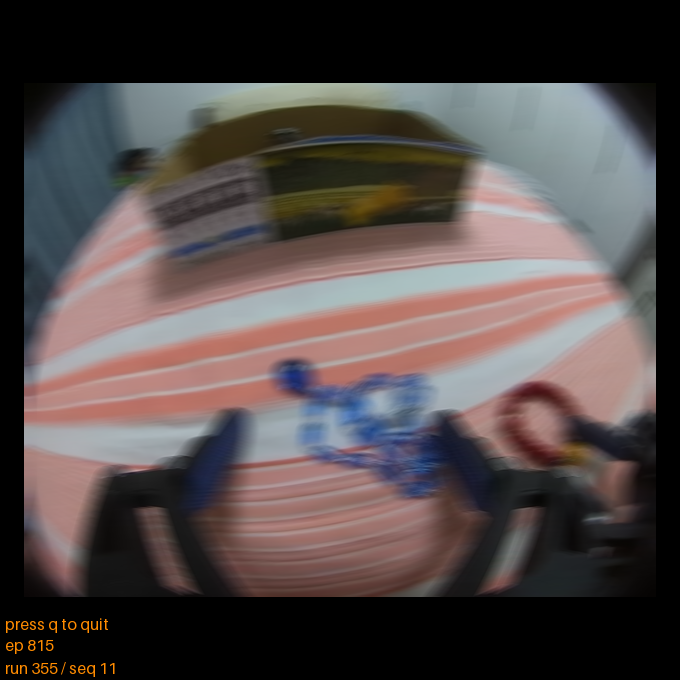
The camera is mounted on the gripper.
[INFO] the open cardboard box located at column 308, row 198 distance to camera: 6.0 inches
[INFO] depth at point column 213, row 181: 4.5 inches
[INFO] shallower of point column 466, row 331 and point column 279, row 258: Point column 466, row 331
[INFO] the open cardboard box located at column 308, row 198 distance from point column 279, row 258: 2.0 inches
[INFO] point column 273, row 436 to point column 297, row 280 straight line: 4.0 inches
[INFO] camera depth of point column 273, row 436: 4.3 inches
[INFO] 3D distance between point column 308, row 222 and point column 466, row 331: 5.5 inches
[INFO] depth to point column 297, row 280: 6.2 inches
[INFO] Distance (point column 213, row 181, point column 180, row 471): 6.3 inches
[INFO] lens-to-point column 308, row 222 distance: 6.7 inches
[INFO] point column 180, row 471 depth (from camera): 2.4 inches
